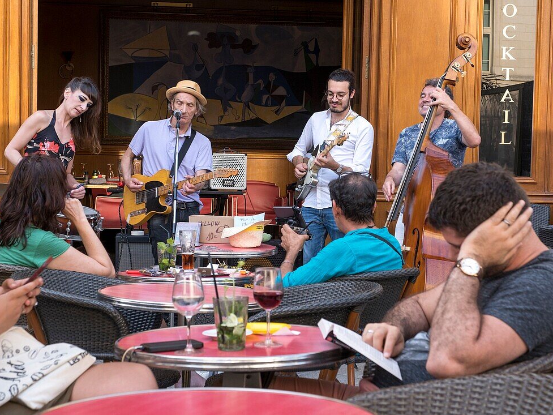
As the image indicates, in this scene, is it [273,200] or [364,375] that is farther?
[273,200]

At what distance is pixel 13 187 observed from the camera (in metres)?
3.05

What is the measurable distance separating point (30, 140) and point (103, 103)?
628 centimetres

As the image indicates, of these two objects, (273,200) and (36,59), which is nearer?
(36,59)

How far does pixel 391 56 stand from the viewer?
600 centimetres

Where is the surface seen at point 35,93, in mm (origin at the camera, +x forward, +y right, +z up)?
(5750, -1999, 945)

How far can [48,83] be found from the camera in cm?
1104

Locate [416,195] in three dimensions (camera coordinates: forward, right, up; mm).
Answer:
(4182, 839, 75)

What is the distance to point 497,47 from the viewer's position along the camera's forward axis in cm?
614

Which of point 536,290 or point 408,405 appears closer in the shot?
point 408,405

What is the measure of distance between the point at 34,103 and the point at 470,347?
4.94 metres

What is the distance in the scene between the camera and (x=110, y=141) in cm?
1106

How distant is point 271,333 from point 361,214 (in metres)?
1.23

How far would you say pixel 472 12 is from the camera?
19.8 feet

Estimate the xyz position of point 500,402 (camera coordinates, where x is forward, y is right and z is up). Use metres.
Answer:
(1.37, 0.44, -0.38)

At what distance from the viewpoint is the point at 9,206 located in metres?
3.02

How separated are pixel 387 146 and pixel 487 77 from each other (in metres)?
1.10

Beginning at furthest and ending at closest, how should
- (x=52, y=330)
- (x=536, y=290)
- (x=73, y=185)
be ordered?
1. (x=73, y=185)
2. (x=52, y=330)
3. (x=536, y=290)

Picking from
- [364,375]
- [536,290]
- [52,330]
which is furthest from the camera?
[52,330]

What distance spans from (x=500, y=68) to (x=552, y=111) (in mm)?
603

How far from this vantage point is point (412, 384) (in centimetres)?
139

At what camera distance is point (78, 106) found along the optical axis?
4.91m

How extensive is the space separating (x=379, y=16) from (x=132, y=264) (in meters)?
3.22
